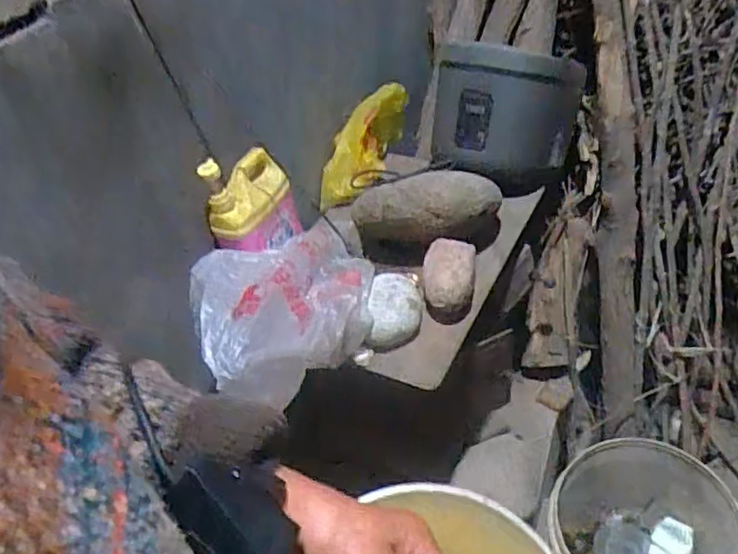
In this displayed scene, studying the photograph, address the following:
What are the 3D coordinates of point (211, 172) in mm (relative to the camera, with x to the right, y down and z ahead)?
(-234, -158, 959)

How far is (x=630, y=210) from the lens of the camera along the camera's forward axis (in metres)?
1.280

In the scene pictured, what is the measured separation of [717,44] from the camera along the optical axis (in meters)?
1.173

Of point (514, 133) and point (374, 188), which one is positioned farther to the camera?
point (514, 133)

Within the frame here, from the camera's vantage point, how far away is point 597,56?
1.223 meters

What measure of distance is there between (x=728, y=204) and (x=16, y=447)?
4.744ft

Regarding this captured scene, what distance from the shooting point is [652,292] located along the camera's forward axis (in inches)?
52.60

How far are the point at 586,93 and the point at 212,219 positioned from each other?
0.796 meters

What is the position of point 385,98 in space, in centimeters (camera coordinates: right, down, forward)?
(3.6, -36.7, 126.2)

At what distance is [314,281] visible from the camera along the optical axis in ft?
2.883

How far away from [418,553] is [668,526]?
91.8cm

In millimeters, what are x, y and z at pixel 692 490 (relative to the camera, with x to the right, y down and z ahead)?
(564, 374, 1007)

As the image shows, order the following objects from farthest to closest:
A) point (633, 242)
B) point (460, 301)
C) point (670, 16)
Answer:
point (633, 242) > point (670, 16) > point (460, 301)

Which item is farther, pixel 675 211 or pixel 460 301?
pixel 675 211

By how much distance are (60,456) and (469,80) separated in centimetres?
109.6

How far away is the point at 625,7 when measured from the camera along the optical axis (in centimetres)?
115.7

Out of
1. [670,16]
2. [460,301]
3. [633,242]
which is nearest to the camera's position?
[460,301]

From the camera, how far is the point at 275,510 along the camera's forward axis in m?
0.346

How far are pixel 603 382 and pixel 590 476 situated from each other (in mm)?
315

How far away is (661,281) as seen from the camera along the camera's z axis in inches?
52.28

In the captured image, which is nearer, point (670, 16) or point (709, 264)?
point (670, 16)

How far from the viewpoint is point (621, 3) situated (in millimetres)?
1147
